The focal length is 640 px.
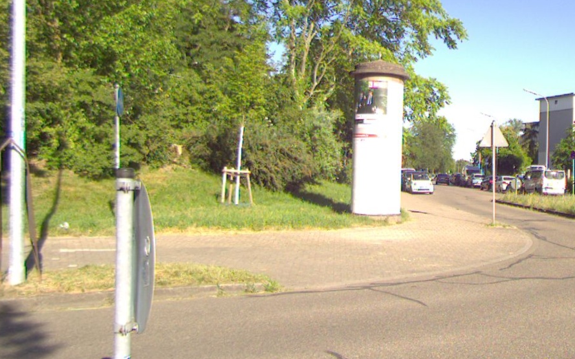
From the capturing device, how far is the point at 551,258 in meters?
10.9

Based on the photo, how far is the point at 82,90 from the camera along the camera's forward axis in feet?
66.0

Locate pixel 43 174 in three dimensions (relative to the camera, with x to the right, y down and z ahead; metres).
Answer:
(-6.76, -0.15, 19.80)

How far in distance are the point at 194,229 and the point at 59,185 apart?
6927 mm

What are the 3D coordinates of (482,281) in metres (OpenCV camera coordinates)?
(2.82, 1.42, 8.92)

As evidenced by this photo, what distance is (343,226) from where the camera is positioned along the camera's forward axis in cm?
1503

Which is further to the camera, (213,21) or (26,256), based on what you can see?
(213,21)

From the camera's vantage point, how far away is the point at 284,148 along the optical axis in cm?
2348

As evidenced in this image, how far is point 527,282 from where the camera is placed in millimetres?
8620

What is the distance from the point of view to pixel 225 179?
2264cm

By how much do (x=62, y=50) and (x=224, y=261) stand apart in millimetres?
14477

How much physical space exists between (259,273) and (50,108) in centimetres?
1369

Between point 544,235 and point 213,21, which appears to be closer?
point 544,235

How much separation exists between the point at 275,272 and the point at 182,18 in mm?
41194

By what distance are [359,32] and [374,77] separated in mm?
13089

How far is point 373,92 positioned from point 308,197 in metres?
5.69

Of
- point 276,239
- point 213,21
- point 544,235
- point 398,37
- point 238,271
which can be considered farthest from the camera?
point 213,21

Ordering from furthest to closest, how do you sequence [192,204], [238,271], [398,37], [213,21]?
1. [213,21]
2. [398,37]
3. [192,204]
4. [238,271]

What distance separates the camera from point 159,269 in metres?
8.90

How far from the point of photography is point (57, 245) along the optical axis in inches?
455

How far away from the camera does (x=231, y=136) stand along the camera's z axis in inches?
949

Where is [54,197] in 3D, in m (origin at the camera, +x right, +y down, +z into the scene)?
(-5.93, 0.44, 18.17)
